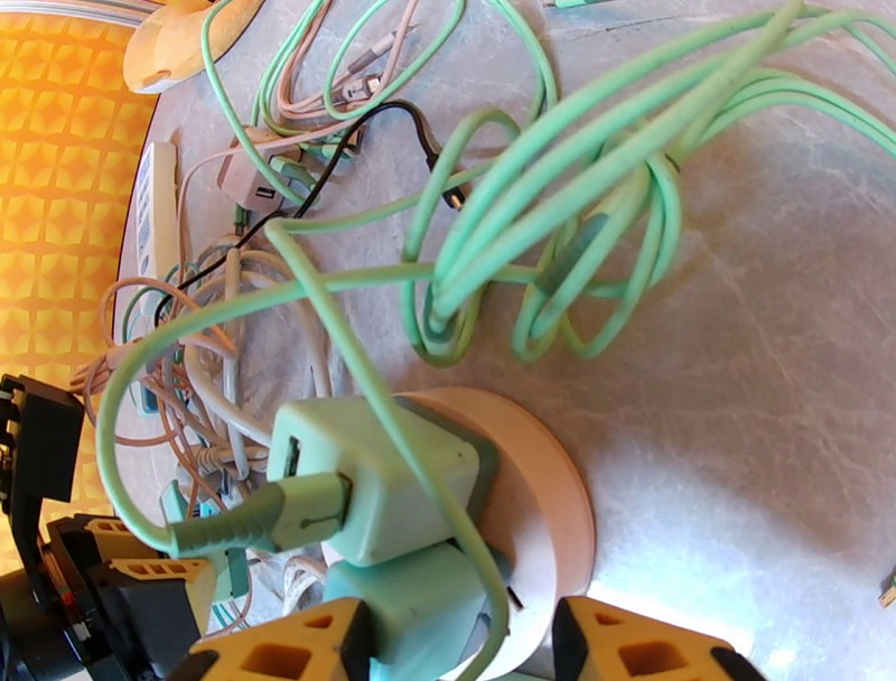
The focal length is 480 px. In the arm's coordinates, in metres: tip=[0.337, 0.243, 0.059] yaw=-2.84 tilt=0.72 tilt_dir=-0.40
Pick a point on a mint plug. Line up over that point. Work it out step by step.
Mint plug: pixel (374, 483)
Where the gripper would land: (492, 584)
Offset right in the picture ≈ -0.015 m
Offset up in the picture ≈ 0.027 m
Picture right, in the arm's axes = (cos(yaw), sin(yaw)) = (cos(-2.84), sin(-2.84)) = (-0.955, -0.297)
Picture up, in the arm's axes = (-sin(yaw), cos(yaw)) = (0.297, -0.955)
Move = offset right · picture right + offset up · picture up = -0.015 · (-0.955, -0.297) + 0.027 · (0.297, -0.955) = (0.022, -0.021) m
Target = tip + move = (0.337, 0.243) + (0.022, -0.021) = (0.359, 0.222) m
Distance to move = √(0.022² + (-0.021)²) = 0.030 m
Lined up already (within 0.02 m)? 0.030 ≥ 0.02, so no
